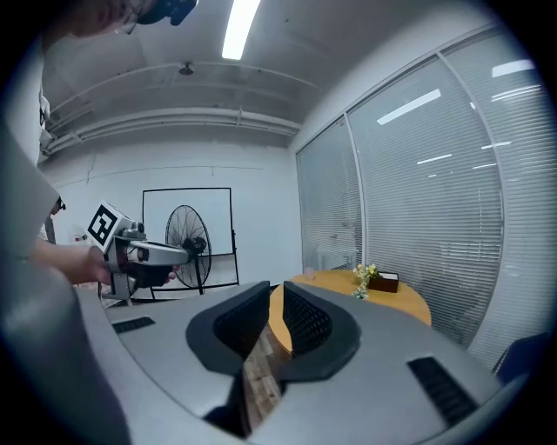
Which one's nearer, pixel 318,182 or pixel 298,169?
pixel 318,182
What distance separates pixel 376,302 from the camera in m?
0.6
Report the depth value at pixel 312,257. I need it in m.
2.0
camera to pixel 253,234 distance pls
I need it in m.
2.1
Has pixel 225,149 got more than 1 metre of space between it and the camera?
Yes
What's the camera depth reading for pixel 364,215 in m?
1.1
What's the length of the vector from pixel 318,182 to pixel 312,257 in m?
1.1
